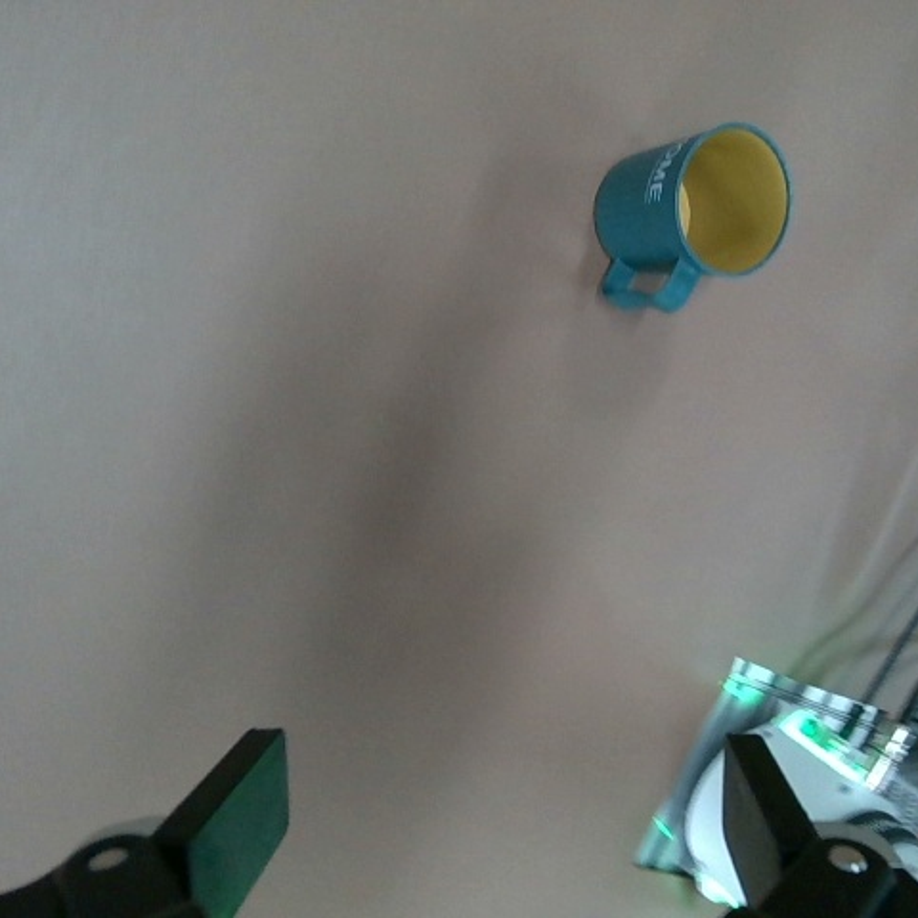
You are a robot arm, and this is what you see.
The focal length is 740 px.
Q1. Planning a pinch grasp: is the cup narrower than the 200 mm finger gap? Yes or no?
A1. Yes

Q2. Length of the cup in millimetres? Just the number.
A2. 111

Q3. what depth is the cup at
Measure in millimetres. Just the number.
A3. 465

